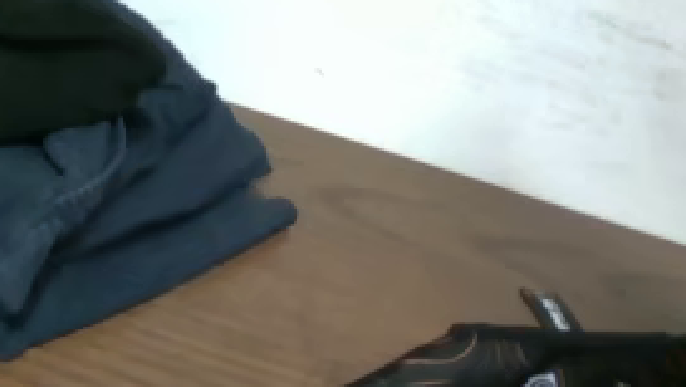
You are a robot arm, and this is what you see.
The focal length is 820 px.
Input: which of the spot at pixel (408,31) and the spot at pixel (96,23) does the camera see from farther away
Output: the spot at pixel (408,31)
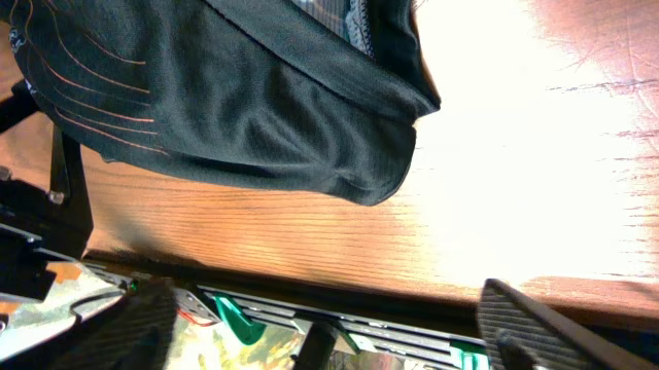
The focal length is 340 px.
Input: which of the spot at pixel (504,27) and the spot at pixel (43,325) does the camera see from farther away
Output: the spot at pixel (43,325)
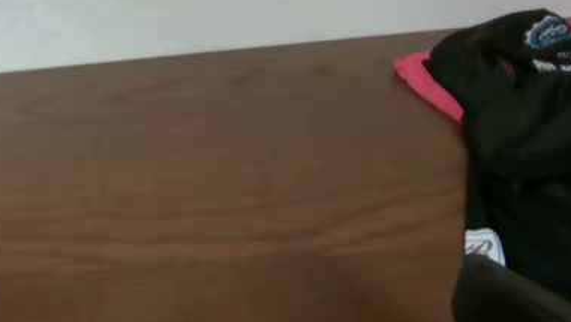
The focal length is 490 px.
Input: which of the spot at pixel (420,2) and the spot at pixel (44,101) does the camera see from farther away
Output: the spot at pixel (420,2)
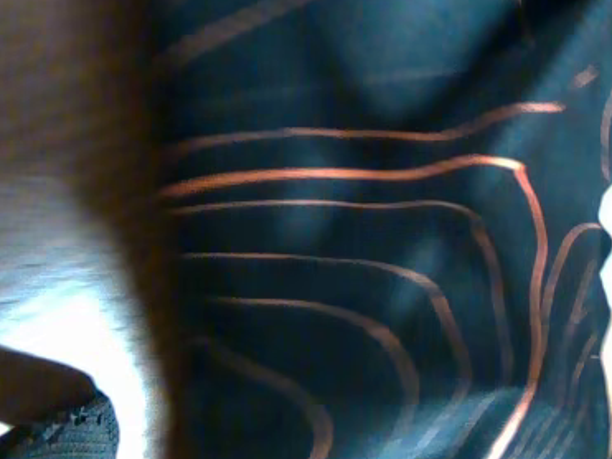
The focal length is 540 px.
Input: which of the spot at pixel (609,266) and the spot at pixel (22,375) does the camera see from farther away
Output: the spot at pixel (609,266)
